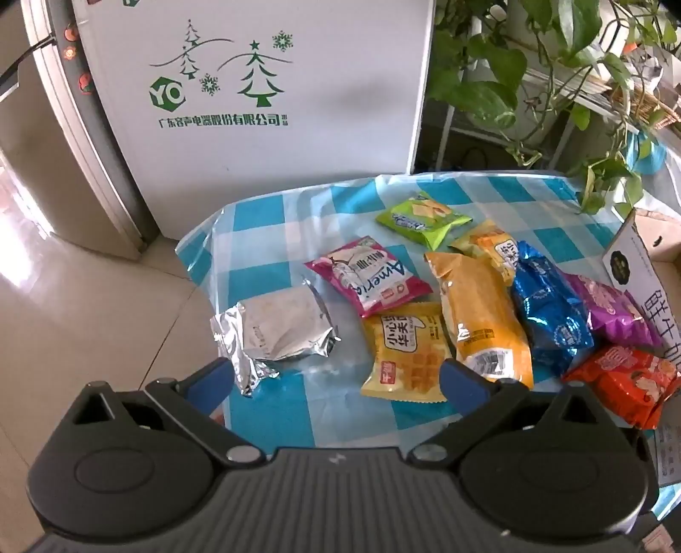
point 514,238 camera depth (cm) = 31
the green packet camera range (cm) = 30
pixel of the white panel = 256,84
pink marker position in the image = pink marker not visible
